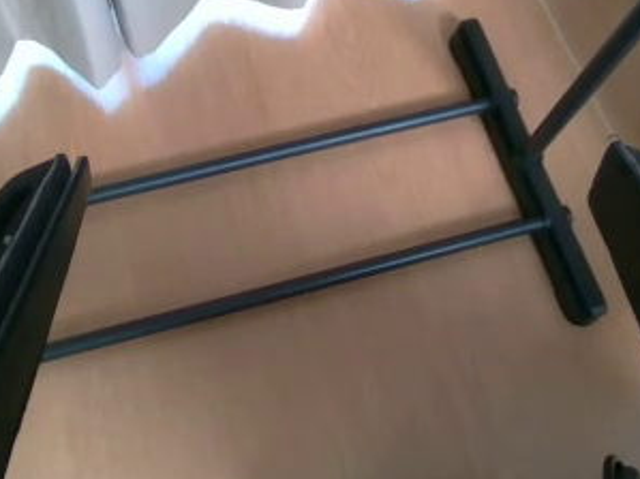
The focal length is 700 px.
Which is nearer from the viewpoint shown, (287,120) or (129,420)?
(129,420)

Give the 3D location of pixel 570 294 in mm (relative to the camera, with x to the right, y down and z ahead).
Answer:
(287, 61, 832)

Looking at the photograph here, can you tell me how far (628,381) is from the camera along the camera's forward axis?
2.700 ft

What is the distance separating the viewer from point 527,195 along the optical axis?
0.877 metres

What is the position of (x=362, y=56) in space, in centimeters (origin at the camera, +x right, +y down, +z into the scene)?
(5.6, -25.0, 94.9)

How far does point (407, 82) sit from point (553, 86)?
198 millimetres

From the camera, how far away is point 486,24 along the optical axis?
38.76 inches

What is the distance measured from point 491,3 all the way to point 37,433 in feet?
2.651

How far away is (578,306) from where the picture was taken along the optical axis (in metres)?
0.827

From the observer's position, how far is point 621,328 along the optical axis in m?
0.841

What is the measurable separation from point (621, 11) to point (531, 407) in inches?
23.08

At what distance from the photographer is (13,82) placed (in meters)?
0.893

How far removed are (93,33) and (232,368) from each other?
419mm

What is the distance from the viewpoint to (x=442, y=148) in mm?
907

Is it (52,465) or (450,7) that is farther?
(450,7)

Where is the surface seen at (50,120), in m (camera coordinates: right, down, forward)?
(-0.346, -0.153, 0.877)

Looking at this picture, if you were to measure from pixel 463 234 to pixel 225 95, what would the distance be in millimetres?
351

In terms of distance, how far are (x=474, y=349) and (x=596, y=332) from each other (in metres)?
0.147

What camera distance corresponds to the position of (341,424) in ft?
2.557

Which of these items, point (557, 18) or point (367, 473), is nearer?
point (367, 473)

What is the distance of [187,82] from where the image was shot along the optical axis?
35.99 inches
